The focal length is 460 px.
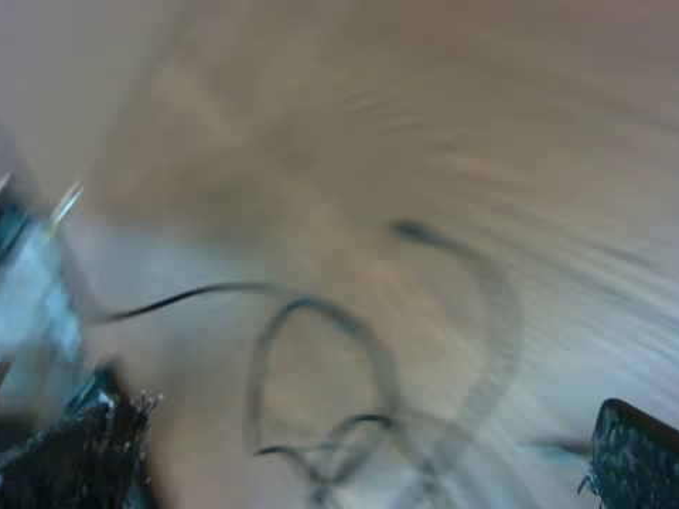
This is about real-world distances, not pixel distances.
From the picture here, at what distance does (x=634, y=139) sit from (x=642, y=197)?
0.152 ft

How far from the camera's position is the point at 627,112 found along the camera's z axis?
1.060 feet

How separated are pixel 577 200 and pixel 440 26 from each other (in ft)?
0.81

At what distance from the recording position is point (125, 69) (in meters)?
0.84

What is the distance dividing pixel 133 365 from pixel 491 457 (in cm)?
48.3

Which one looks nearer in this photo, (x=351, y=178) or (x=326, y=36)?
(x=351, y=178)

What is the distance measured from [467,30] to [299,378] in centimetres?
37.5

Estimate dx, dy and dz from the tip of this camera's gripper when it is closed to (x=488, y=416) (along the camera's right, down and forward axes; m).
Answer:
(0.101, 0.083, 0.230)

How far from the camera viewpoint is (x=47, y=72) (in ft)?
2.57

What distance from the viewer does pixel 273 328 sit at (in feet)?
1.58

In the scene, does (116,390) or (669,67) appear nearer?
(669,67)

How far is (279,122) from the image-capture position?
0.58 metres

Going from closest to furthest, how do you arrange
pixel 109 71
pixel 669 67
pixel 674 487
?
1. pixel 674 487
2. pixel 669 67
3. pixel 109 71

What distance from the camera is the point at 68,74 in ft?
2.62

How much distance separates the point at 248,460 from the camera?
17.83 inches

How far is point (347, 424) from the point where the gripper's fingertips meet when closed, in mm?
322

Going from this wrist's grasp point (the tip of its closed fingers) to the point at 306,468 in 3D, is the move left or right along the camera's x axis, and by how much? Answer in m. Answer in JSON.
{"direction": "left", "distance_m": 0.036}

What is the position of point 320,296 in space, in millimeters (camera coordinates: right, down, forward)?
(-18, 41, 456)

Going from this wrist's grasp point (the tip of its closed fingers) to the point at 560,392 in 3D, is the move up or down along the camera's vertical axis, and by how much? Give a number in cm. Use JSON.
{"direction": "down", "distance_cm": 5.9}

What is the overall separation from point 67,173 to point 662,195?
0.94 meters

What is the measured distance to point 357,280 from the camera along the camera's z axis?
433 millimetres

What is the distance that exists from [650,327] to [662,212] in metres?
0.08

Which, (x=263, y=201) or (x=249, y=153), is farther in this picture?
(x=249, y=153)

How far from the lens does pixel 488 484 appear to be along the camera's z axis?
1.022ft

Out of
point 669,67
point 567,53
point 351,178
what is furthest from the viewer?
point 351,178

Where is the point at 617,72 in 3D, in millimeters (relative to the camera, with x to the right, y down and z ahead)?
(214, -140, 336)

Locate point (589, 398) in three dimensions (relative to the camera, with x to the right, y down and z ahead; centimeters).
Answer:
(16.3, 9.4, 28.8)
